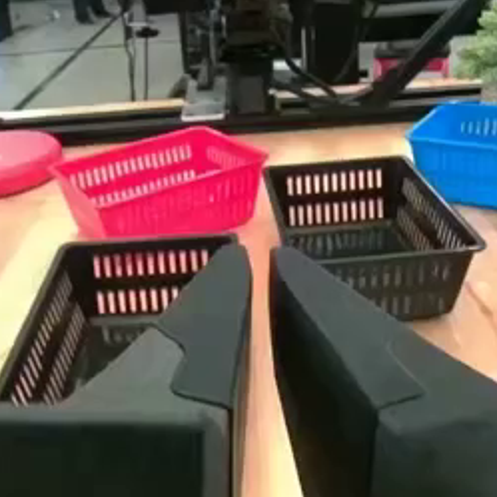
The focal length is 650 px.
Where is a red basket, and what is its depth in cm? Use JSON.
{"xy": [164, 164], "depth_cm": 58.7}
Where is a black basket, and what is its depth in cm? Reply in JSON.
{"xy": [364, 214], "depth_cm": 49.8}
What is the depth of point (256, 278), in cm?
45.0
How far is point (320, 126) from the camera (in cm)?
74.5
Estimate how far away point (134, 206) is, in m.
0.467
